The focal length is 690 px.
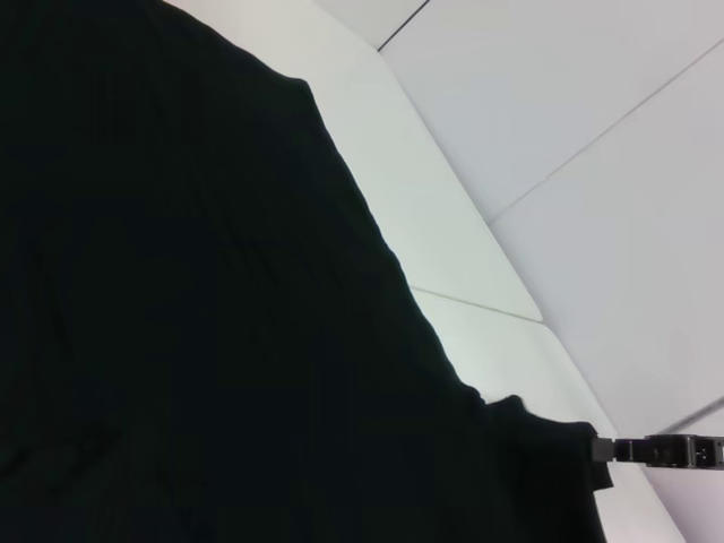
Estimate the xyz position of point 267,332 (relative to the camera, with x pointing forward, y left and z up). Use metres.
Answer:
(0.445, 0.056, -0.037)

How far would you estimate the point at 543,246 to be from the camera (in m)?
0.99

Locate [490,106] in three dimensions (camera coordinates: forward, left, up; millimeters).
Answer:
(1074, -211, 262)

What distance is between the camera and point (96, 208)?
0.40m

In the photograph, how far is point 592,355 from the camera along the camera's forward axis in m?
0.93

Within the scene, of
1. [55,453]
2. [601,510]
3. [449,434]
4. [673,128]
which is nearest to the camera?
[55,453]

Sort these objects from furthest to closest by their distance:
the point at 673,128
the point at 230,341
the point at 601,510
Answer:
the point at 673,128 > the point at 601,510 > the point at 230,341

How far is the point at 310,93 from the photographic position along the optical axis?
31.19 inches

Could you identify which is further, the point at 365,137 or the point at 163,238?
the point at 365,137

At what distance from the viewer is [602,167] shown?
953 mm

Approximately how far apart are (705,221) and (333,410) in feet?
2.08

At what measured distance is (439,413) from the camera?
546 millimetres

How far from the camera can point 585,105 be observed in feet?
3.21

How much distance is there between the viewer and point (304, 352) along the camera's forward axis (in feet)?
1.51

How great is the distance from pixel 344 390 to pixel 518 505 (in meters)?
0.18

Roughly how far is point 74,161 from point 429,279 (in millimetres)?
409

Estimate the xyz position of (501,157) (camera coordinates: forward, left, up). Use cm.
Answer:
(105.2, -22.4, 18.0)

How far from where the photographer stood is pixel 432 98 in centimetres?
114.1

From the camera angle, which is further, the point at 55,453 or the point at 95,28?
the point at 95,28

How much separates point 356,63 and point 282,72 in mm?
289

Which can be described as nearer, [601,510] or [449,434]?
[449,434]

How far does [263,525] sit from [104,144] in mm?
257

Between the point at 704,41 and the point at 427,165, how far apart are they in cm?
38.5
